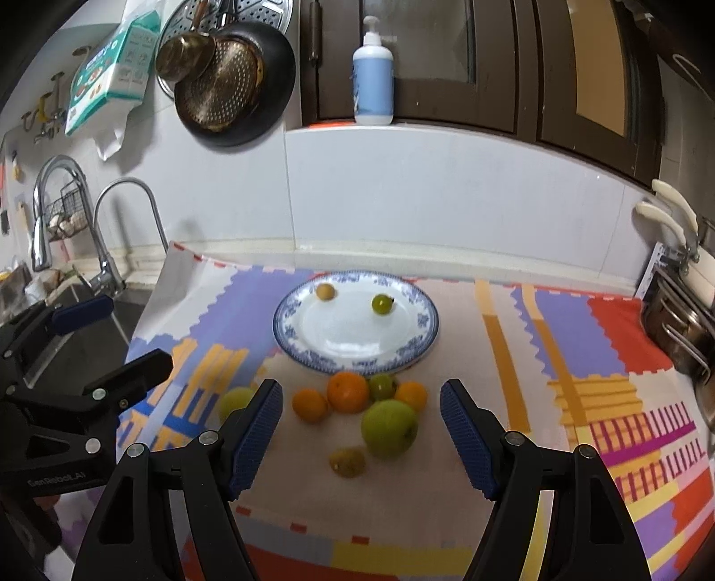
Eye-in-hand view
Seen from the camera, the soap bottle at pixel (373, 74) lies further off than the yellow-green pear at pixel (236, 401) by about sixty-six millimetres.
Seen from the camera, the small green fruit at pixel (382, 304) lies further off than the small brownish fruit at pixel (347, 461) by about one hundred seventy-four millimetres.
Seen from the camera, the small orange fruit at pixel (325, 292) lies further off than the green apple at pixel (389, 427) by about one hundred ninety-eight millimetres.
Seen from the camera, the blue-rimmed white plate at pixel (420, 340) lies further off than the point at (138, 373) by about two hundred thirty millimetres.
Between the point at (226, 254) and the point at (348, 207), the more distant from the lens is the point at (226, 254).
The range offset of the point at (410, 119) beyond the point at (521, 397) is one hundred five millimetres.
